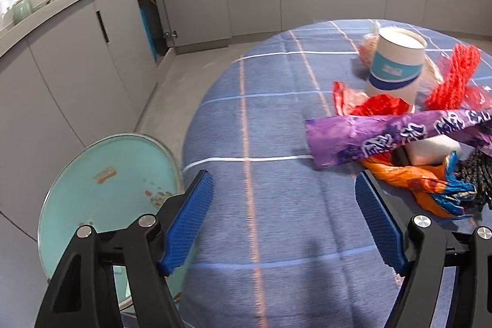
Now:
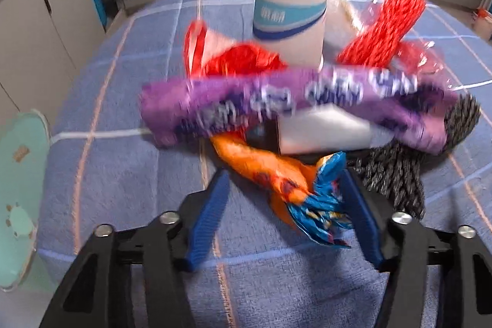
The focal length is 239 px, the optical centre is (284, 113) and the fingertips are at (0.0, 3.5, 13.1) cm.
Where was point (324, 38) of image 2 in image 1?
[413, 86]
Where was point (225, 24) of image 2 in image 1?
[329, 70]
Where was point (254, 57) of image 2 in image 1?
[389, 102]
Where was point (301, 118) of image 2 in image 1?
[424, 142]
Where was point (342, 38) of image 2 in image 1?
[427, 85]
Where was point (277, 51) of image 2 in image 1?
[398, 96]
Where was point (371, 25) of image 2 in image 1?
[446, 75]
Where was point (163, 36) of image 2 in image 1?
[283, 78]
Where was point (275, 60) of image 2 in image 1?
[401, 104]
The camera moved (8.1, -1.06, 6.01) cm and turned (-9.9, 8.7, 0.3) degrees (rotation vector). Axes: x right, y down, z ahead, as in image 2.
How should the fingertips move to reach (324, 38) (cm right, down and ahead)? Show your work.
Match in image 1: (413, 86)
Lens distortion: too large to triangulate
Estimated depth ≈ 21.7 cm
Right of the camera ≈ 3.8 cm
Down from the camera ≈ -7.0 cm
Offset = (right, down, depth) - fingertips = (3.8, -7.0, 21.7) - (0.0, 3.5, 13.1) = (3.8, -10.5, 8.6) cm
Between the fingers? no
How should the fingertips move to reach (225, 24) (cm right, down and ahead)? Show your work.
Match in image 1: (329, 70)
Lens distortion: too large to triangulate
Estimated depth ≈ 24.1 cm
Right of the camera ≈ -6.4 cm
Down from the camera ≈ -9.6 cm
Offset = (right, down, depth) - fingertips = (-6.4, -9.6, 24.1) - (0.0, 3.5, 13.1) = (-6.4, -13.1, 11.0) cm
Between the fingers? no
